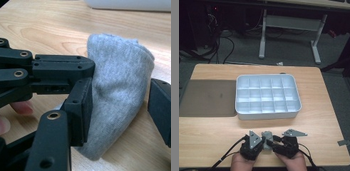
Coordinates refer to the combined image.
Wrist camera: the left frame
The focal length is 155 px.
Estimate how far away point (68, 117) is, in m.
0.066
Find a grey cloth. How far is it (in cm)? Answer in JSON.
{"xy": [119, 88], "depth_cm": 8.9}
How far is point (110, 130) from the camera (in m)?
0.084
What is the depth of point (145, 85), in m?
0.092
